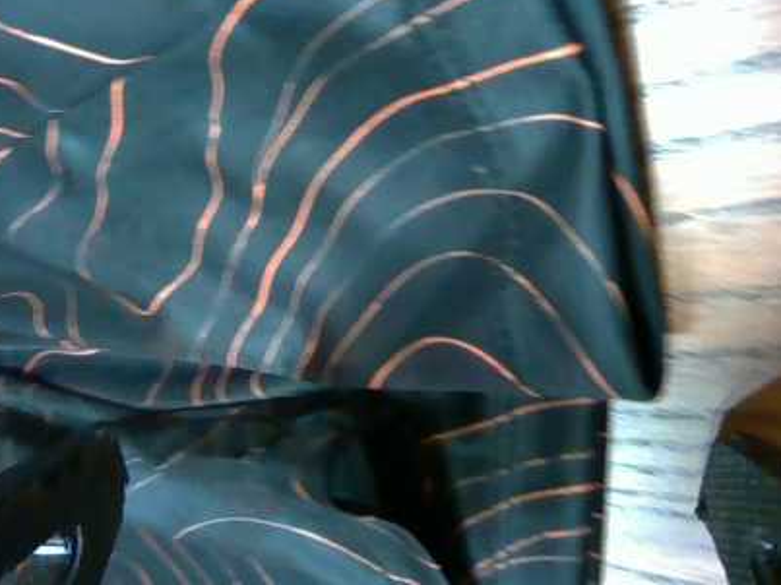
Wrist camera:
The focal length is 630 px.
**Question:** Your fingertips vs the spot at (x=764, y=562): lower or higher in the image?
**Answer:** Higher.

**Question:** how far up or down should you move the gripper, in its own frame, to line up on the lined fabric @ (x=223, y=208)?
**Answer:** Up by 21 millimetres.

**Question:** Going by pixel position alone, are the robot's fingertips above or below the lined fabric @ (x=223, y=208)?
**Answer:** Below.

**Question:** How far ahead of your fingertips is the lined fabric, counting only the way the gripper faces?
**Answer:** 52 millimetres.

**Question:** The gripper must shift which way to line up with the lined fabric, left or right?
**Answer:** Left.

